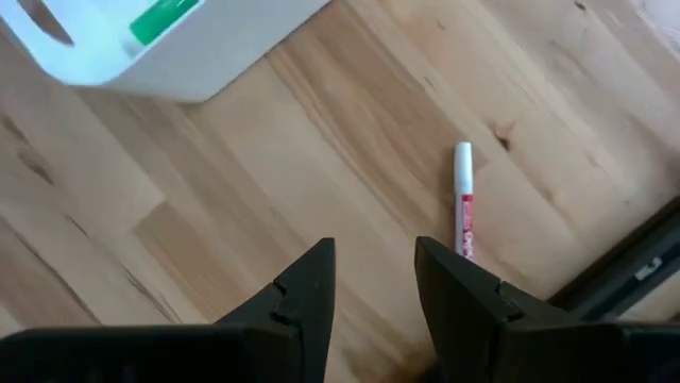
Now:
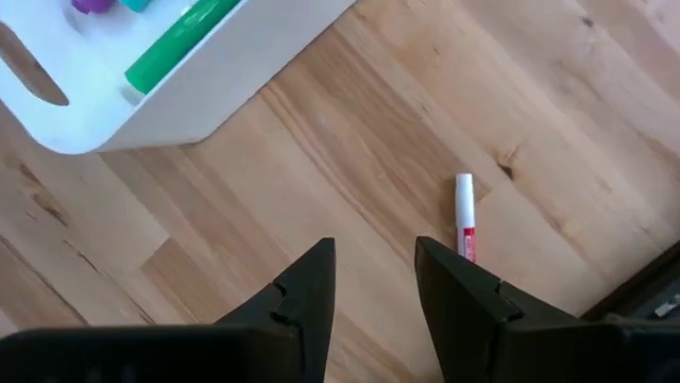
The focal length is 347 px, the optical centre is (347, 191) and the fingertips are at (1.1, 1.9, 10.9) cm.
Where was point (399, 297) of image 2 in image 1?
[397, 267]
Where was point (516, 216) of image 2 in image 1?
[511, 186]
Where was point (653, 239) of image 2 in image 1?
[634, 211]
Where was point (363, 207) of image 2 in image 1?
[365, 173]
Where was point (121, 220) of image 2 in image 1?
[114, 181]
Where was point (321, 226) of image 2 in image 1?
[322, 193]
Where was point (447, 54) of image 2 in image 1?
[452, 30]
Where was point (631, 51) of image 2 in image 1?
[618, 35]
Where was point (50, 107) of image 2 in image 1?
[56, 44]
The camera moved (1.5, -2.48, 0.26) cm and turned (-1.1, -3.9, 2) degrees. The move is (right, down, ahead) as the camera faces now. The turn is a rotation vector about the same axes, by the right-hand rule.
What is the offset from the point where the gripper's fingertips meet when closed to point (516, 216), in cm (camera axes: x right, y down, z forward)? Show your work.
In image 1: (511, 186)
Lens distortion: small
With the camera's turn undone = (511, 186) rotated by (1.1, 3.9, -2) degrees = (541, 173)
Parallax in y = 173 − 216 = -43 px
Pixels from centre = 173 − 191 = -18 px
Depth = (focal length × move down − pixels from centre × move ahead) ÷ parallax = (347 × (-2.48) − (-18) × 0.26) ÷ (-43) = (-860.56 − (-4.68)) ÷ (-43) = -855.88 ÷ (-43) = 19.9 cm
Right of the camera = (x − centre x) × depth ÷ focal length = (516 − 347) × 19.9 ÷ 347 = 9.7 cm
Down from the camera = (y − centre y) × depth ÷ focal length = (216 − 191) × 19.9 ÷ 347 = 1.4 cm
Offset = (right, down, depth) − fingertips = (9.7, 1.4, 19.9) − (1.1, 1.9, 10.9) = (8.6, -0.5, 9.0) cm
Between the fingers? no
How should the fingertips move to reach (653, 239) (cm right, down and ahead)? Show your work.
In image 1: (634, 211)
Lens distortion: small
With the camera's turn undone = (634, 211) rotated by (1.1, 3.9, -2) degrees = (676, 194)
Parallax in y = 194 − 239 = -45 px
Pixels from centre = 194 − 191 = 3 px
Depth = (focal length × move down − pixels from centre × move ahead) ÷ parallax = (347 × (-2.48) − 3 × 0.26) ÷ (-45) = (-860.56 − 0.78) ÷ (-45) = -861.34 ÷ (-45) = 19.1 cm
Right of the camera ≈ 17.1 cm
Down from the camera ≈ 2.7 cm
Offset = (right, down, depth) − fingertips = (17.1, 2.7, 19.1) − (1.1, 1.9, 10.9) = (16.0, 0.8, 8.2) cm
Between the fingers? no
